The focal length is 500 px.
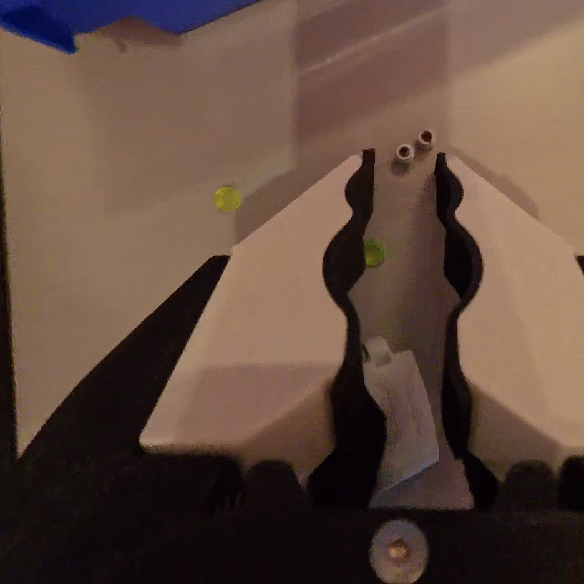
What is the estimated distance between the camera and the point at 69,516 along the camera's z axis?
0.067 m

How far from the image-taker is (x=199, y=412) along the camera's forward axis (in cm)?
7.4

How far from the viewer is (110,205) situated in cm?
18.0

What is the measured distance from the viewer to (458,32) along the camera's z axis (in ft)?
0.463

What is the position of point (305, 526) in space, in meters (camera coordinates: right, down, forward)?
(0.002, 0.023, 0.057)

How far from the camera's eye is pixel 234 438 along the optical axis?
7.1cm

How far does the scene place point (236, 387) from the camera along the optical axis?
7.6cm

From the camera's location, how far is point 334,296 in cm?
9.1

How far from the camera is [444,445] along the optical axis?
164 mm

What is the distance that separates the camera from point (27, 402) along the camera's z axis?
0.198 meters
